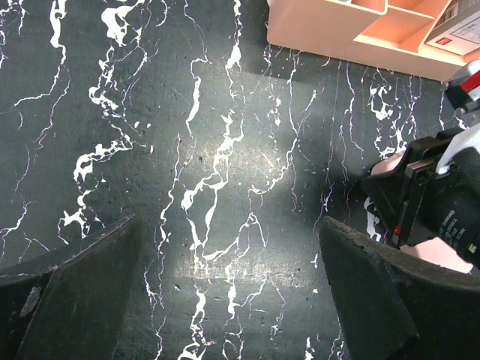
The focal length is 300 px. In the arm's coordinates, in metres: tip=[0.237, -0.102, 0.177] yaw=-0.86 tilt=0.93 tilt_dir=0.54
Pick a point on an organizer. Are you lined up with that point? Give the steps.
Organizer: at (373, 33)
Where the gripper would land if lowered straight down: (198, 205)
Gap right in the image ≈ 0.197 m
Gap up in the image ≈ 0.198 m
Image right, in the arm's axes = (cos(yaw), sin(yaw)) = (cos(-0.86), sin(-0.86)) = (0.652, -0.758)
Image up, in the arm's axes = (-sin(yaw), cos(yaw)) = (0.758, 0.652)
Move = gap right × image right + gap up × image up = 0.197 × (0.652, -0.758) + 0.198 × (0.758, 0.652) = (0.279, -0.020) m
Target = tip + move = (0.237, -0.102) + (0.279, -0.020) = (0.516, -0.122) m
Distance to move = √(0.279² + (-0.020)²) = 0.280 m
Lined up (within 0.02 m)? 0.280 ≥ 0.02, so no
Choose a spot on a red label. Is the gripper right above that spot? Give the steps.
Red label: at (444, 40)
Where the gripper would land if lowered straight down: (198, 205)
Gap right in the image ≈ 0.268 m
Gap up in the image ≈ 0.185 m
Image right, in the arm's axes = (cos(yaw), sin(yaw)) = (cos(-0.86), sin(-0.86)) = (0.652, -0.758)
Image up, in the arm's axes = (-sin(yaw), cos(yaw)) = (0.758, 0.652)
Move = gap right × image right + gap up × image up = 0.268 × (0.652, -0.758) + 0.185 × (0.758, 0.652) = (0.315, -0.083) m
Target = tip + move = (0.237, -0.102) + (0.315, -0.083) = (0.552, -0.185) m
Distance to move = √(0.315² + (-0.083)²) = 0.326 m
Lined up (within 0.02 m)? 0.326 ≥ 0.02, so no
